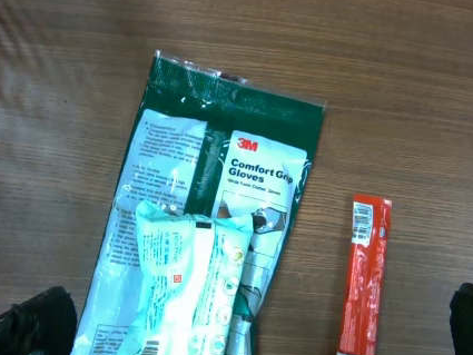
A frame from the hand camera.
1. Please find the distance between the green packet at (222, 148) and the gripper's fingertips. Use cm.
The separation between the fingertips and the green packet at (222, 148) measures 19 centimetres.
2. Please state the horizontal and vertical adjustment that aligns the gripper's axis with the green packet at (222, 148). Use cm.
To center the green packet at (222, 148) on the tool axis, the gripper moves 3 centimetres to the left and 3 centimetres down.
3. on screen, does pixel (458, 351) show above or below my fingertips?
In the picture, pixel (458, 351) is below the fingertips.
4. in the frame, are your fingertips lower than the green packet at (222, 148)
Yes.
